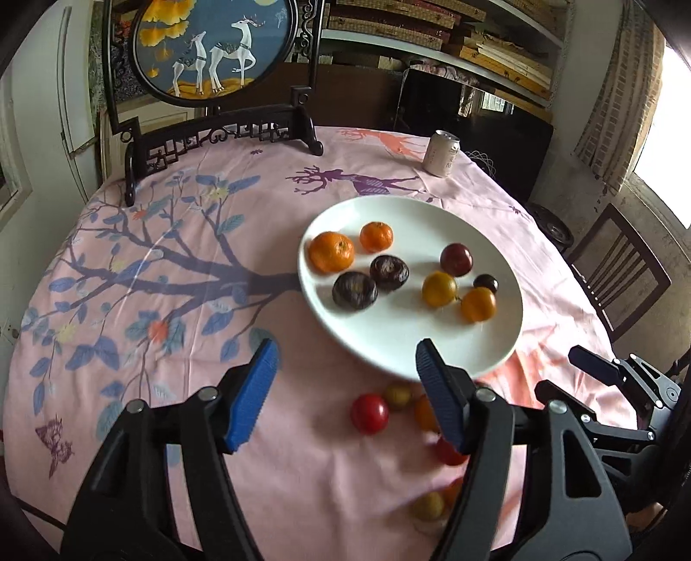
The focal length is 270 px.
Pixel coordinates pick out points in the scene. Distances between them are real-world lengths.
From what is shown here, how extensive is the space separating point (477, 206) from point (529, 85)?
1.274 meters

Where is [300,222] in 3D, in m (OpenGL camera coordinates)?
(-0.056, 0.065, -0.328)

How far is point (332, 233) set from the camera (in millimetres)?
262

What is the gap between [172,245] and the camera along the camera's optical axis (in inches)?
11.08

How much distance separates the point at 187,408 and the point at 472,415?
3.47 inches

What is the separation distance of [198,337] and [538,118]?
5.530ft

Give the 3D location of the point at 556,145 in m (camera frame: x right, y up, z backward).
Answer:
(1.266, 0.770, -1.065)

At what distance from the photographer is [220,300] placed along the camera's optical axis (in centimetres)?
24.1

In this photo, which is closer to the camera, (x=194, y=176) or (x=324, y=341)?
(x=324, y=341)

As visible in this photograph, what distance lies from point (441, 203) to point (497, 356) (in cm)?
27.7

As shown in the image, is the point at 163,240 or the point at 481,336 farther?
the point at 163,240

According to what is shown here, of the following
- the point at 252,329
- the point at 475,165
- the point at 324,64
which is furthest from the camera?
the point at 324,64

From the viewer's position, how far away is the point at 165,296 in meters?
0.233

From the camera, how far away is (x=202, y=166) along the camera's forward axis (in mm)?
408

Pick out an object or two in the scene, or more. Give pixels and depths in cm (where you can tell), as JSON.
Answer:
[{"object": "wooden chair", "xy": [618, 272]}, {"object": "black stand", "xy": [216, 48]}, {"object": "yellow-orange fruit", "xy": [439, 288], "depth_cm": 24.9}, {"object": "white plate", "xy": [402, 345], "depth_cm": 23.2}, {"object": "drink can", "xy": [442, 153], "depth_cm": 46.8}]

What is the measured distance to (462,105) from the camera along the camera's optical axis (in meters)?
0.975

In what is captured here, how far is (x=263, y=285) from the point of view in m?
0.262

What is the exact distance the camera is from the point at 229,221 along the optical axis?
32.0 centimetres
